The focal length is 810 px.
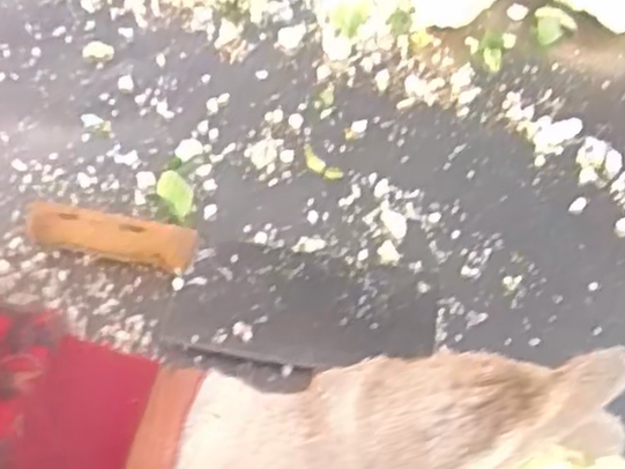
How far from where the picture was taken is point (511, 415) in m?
0.317

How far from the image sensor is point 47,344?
12.99 inches

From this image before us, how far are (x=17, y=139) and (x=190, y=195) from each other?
0.156 meters

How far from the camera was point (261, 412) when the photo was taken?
0.338m

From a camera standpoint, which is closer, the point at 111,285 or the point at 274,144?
the point at 111,285

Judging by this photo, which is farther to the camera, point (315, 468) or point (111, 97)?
point (111, 97)

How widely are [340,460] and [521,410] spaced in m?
0.074

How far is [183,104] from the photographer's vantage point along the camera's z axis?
698 mm

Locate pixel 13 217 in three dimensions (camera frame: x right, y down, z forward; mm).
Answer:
(-220, -12, 607)

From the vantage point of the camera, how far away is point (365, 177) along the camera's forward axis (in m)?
0.648

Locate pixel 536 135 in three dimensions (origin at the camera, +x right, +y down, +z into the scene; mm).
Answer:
(190, -84, 681)

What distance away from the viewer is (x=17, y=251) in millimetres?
595

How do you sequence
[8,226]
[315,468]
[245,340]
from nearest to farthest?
[315,468] < [245,340] < [8,226]

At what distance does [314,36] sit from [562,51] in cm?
23.2

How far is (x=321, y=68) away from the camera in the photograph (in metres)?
0.723

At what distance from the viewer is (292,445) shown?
0.322 meters

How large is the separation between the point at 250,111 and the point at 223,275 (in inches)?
7.11

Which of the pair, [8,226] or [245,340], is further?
[8,226]

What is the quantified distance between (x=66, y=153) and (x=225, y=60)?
0.559ft

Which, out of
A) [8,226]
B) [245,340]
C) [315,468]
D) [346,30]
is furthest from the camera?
[346,30]

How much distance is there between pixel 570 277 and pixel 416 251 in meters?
0.115

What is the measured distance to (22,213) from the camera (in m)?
0.608

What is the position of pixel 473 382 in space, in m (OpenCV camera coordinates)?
(0.070, 0.065, 0.349)
